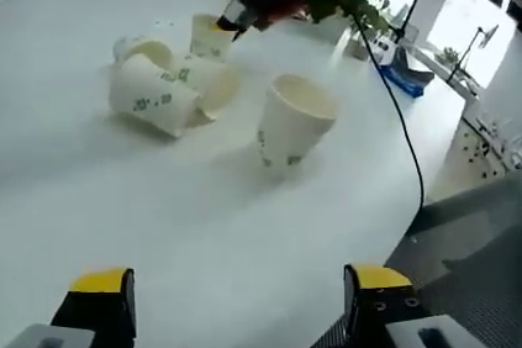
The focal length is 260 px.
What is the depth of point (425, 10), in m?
3.42
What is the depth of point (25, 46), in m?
0.34
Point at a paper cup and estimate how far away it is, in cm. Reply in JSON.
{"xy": [299, 112], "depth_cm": 20.9}
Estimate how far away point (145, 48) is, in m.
0.29
